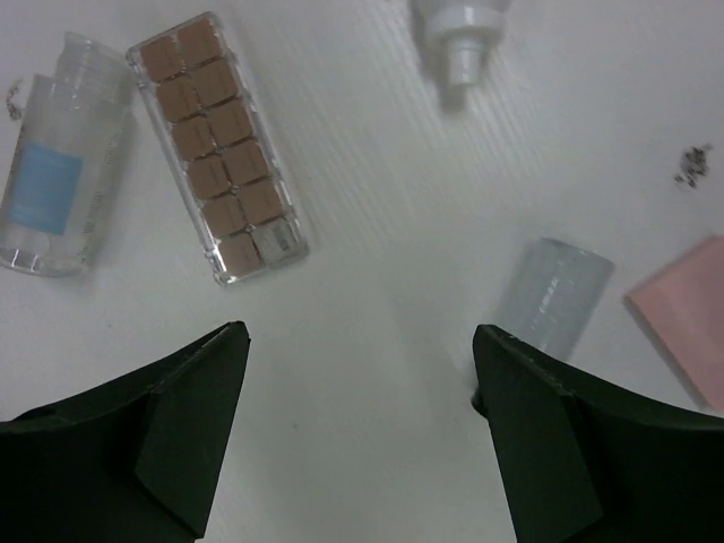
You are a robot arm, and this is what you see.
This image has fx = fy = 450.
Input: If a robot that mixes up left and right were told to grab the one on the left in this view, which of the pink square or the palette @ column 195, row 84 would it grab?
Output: the pink square
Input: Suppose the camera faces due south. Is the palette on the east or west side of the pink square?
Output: east
